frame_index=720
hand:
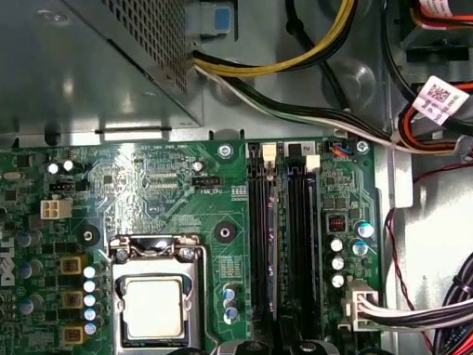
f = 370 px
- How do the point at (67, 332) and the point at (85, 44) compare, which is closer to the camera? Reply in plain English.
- Of the two, the point at (67, 332) and the point at (85, 44), the one nearest the camera is the point at (85, 44).
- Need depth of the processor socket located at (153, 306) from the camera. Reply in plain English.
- The distance from the camera to the processor socket located at (153, 306) is 19 centimetres.
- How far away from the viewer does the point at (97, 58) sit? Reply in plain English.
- The point at (97, 58) sits 10 centimetres from the camera.
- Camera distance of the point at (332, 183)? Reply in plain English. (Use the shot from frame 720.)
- From where the picture was taken, the point at (332, 183) is about 19 centimetres away.
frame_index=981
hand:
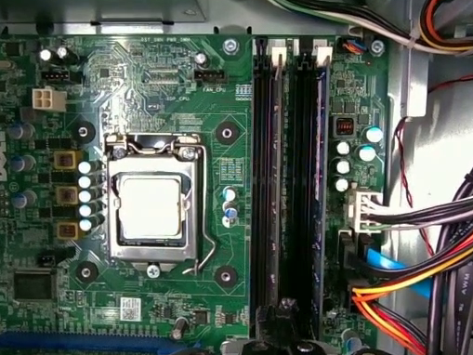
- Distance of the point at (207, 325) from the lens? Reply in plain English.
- The camera sees the point at (207, 325) at a depth of 20 centimetres.
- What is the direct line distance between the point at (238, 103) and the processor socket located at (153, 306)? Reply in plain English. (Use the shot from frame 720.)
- The Euclidean distance from the point at (238, 103) to the processor socket located at (153, 306) measures 12 centimetres.
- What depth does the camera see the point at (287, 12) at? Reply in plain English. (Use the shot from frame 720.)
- Seen from the camera, the point at (287, 12) lies at a depth of 21 centimetres.
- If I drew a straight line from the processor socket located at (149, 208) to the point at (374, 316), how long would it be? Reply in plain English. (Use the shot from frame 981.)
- The distance of the processor socket located at (149, 208) from the point at (374, 316) is about 12 centimetres.
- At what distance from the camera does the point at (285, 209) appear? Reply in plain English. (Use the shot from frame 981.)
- As far as I can tell, the point at (285, 209) is 19 centimetres from the camera.
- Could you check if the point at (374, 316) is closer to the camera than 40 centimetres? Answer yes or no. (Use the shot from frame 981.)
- yes
